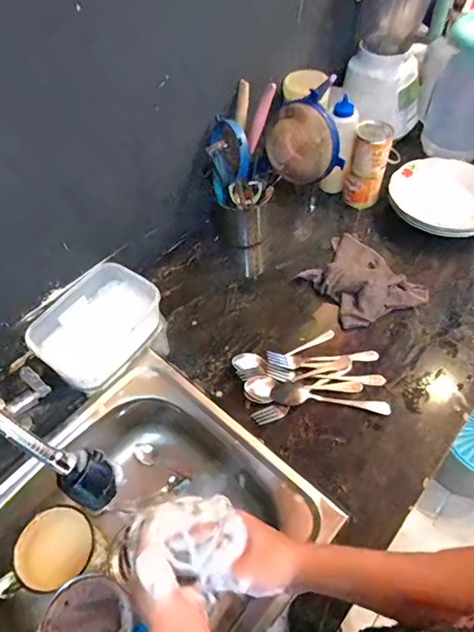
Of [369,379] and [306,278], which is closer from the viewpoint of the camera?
[369,379]

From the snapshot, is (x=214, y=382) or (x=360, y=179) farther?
(x=360, y=179)

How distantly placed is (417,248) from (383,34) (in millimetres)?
448

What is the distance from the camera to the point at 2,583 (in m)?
0.61

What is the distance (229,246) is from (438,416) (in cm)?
48.6

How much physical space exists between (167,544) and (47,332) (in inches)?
16.10

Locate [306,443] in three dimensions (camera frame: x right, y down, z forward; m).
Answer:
(0.102, 0.186, 0.660)

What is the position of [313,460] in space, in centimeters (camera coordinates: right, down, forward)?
(10.9, 20.6, 64.6)

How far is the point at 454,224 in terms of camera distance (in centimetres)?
94.4

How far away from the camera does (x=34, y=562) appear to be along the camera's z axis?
71.3 cm

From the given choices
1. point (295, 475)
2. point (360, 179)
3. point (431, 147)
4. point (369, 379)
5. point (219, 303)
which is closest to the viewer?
point (295, 475)

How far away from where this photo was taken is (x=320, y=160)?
2.273 ft

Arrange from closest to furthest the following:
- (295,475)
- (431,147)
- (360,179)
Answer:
(295,475), (360,179), (431,147)

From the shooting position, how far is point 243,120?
81.2cm

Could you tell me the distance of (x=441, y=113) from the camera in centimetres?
106.9

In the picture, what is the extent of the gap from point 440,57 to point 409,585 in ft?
3.16

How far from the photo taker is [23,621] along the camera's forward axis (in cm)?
62.6

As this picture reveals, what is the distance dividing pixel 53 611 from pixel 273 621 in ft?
0.91

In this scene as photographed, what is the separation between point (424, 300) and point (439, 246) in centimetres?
20.2

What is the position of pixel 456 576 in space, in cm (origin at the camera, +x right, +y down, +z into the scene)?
(19.8, 23.6, 41.3)

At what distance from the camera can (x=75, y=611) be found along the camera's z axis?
58.0 cm

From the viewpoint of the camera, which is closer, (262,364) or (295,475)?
(295,475)

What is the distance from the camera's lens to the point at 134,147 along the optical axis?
0.79 meters
